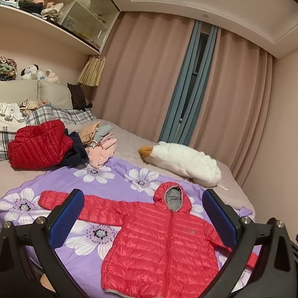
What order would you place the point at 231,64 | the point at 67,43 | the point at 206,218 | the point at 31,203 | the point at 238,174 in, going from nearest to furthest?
the point at 31,203
the point at 206,218
the point at 67,43
the point at 231,64
the point at 238,174

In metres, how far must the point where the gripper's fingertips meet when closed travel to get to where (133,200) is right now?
0.559

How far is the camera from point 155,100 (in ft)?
5.014

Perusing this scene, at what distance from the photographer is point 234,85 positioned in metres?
1.291

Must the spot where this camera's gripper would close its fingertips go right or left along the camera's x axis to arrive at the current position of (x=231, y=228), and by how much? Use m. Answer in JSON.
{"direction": "right", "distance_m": 0.054}

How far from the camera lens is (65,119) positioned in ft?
3.400

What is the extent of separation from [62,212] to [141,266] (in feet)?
1.144

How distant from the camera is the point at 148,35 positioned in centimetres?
134.8

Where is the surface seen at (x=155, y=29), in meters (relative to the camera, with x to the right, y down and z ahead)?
(0.096, -1.532, 1.308)

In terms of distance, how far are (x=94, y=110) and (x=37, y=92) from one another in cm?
83.7

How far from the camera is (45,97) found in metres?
0.936

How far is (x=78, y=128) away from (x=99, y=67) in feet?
3.022

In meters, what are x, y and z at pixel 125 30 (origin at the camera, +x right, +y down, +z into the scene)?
(-0.313, -1.598, 1.365)

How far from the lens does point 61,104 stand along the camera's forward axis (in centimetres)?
110.7

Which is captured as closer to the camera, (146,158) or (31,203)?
(31,203)

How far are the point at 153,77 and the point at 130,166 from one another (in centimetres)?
111.7

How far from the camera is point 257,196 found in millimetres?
1094

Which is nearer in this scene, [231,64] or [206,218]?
[206,218]

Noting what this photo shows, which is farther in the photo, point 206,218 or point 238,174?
point 238,174

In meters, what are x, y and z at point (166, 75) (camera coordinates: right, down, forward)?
(0.197, -0.843, 1.441)

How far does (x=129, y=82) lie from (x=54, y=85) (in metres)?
0.864

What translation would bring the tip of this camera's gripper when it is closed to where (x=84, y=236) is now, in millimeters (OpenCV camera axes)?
(-205, 249, 225)

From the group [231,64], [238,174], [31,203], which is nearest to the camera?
[31,203]

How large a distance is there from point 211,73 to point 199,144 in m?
0.841

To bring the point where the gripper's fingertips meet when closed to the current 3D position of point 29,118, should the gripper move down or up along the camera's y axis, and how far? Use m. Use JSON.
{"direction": "up", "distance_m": 0.243}

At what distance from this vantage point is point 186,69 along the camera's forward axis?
1.368m

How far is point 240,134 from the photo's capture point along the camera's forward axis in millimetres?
1389
